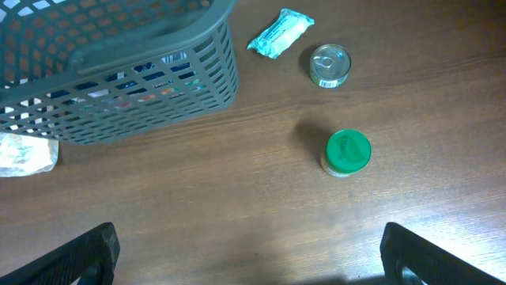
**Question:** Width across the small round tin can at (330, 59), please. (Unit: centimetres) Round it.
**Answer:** 7 cm

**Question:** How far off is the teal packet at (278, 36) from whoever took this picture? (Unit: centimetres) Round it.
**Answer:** 50 cm

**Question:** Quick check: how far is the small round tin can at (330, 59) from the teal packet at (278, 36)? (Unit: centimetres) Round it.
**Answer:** 11 cm

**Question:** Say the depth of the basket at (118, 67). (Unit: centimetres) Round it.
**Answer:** 25 cm

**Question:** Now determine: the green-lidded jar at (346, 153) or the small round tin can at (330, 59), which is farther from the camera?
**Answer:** the small round tin can

